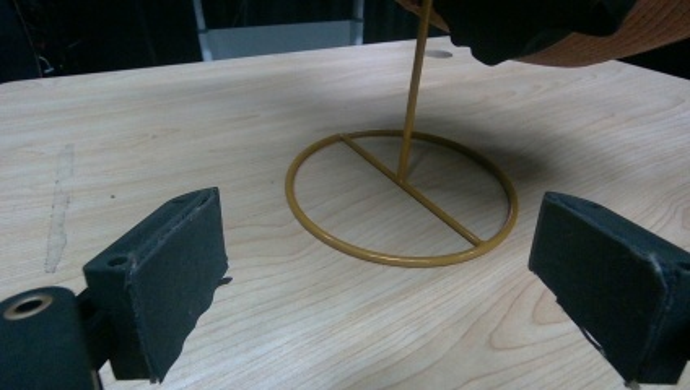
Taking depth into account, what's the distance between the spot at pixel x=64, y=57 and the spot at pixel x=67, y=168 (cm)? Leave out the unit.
162.1
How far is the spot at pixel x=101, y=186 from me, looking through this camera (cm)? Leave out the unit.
24.4
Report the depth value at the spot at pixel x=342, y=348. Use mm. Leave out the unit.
154
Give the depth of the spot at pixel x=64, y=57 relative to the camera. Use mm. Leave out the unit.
1449
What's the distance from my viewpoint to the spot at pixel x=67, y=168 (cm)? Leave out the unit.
26.1
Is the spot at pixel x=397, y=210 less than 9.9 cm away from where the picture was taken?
no
